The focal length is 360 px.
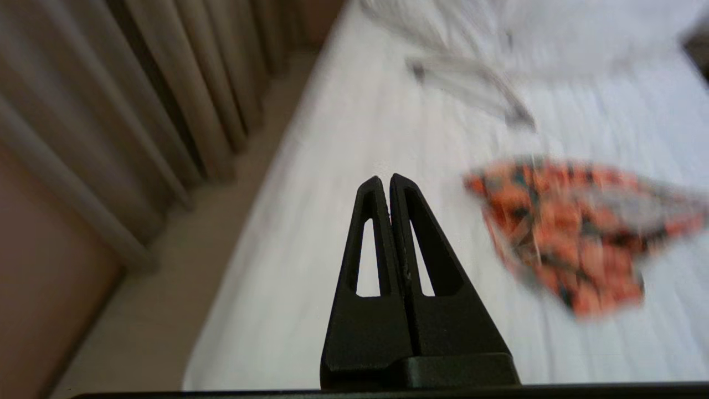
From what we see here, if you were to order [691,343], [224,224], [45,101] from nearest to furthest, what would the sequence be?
1. [691,343]
2. [45,101]
3. [224,224]

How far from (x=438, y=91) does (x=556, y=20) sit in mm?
375

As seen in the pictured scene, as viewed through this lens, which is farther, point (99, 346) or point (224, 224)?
point (224, 224)

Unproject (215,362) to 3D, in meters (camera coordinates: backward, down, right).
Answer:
(-0.597, 0.265, -0.235)

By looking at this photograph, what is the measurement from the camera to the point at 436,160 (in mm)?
914

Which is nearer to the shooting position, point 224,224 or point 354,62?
point 354,62

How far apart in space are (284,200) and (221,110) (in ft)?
3.213

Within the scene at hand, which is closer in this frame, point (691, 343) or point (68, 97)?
point (691, 343)

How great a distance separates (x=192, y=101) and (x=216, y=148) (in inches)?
9.49

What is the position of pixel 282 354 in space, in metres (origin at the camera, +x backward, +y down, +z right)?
(-0.602, 0.252, -0.124)

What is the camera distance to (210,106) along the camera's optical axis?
1414 millimetres

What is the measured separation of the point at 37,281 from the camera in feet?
3.577

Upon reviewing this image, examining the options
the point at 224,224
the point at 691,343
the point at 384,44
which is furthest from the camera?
the point at 224,224

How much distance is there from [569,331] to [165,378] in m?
1.204

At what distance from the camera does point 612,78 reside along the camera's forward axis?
1.097 meters

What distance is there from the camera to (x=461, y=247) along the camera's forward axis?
0.735 metres

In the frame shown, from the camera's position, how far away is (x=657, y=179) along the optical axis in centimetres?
83.2

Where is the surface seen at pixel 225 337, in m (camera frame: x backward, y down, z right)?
(-0.621, 0.230, -0.226)

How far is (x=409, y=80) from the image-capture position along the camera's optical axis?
1127 mm

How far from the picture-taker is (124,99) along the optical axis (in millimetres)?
1193

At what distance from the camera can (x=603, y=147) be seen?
3.024ft

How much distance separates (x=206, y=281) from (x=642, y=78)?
1635 millimetres

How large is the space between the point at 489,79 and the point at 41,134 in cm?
133.0
